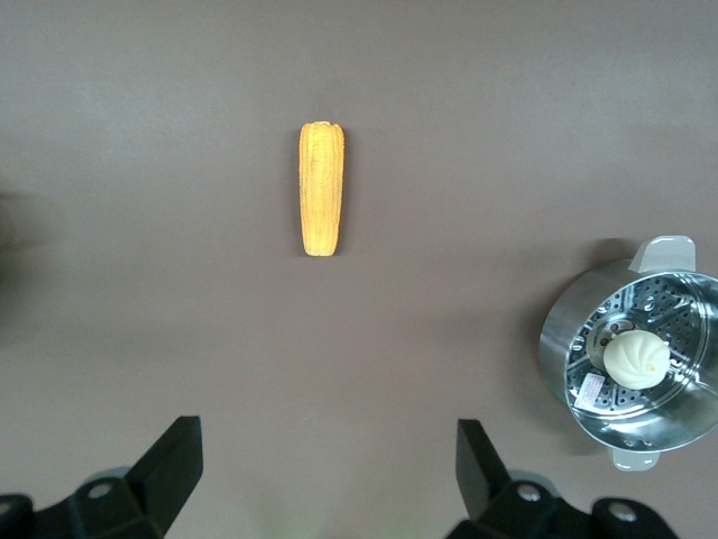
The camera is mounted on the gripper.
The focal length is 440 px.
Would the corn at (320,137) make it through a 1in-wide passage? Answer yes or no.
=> no
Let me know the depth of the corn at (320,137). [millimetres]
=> Maybe 480mm.
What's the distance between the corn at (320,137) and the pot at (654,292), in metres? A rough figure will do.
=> Around 0.48m, point to point.
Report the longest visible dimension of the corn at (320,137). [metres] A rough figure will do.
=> Roughly 0.15m at its longest.
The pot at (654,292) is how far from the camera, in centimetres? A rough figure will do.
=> That's 58cm.
